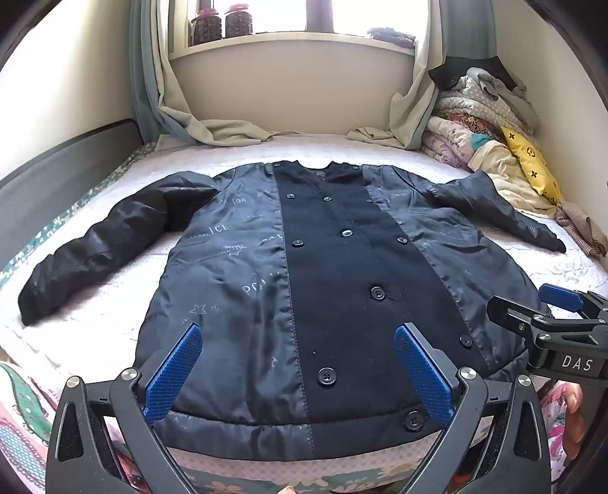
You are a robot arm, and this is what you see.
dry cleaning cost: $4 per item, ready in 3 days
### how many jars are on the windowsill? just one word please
two

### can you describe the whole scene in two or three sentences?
a dark jacket with big round buttons lies spread out on a bed by a window with curtains. there's a pile of folded fabrics and a yellow cushion-like item on the right, and some jars on the windowsill. gripper jaws with blue pads reach in from the bottom and right edges.

### Measure the straight-line distance from the white bedspread at <113, 304> to the dark jacket at <304, 274>. (in centimetres)
23.8

### Give me the range from the camera to the dark jacket at <304, 274>. (in centimetres)
22.0

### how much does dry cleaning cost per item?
$4 per item

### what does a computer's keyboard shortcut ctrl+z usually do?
it usually undoes your last action.

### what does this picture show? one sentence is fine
a dark buttoned jacket is spread out on a bed with a light cover, with black and blue gripper jaws in front of it.

